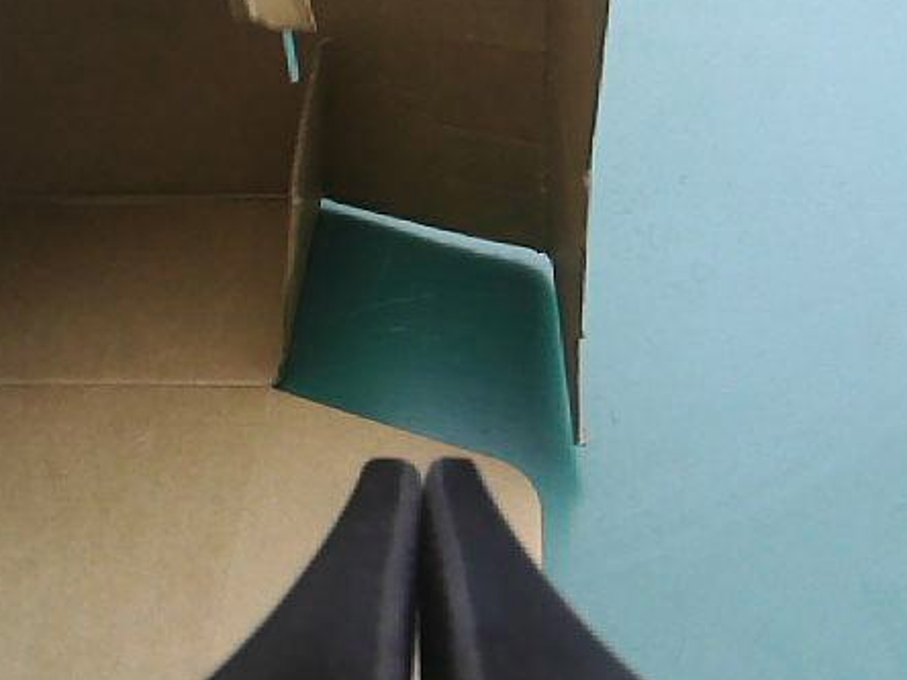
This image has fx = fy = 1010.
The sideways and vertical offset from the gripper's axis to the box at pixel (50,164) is 14.2 cm left and 2.9 cm down.
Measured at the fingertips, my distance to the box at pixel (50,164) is 31.4 cm.
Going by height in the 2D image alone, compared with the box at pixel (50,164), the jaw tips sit lower.
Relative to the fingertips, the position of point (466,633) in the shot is lower.
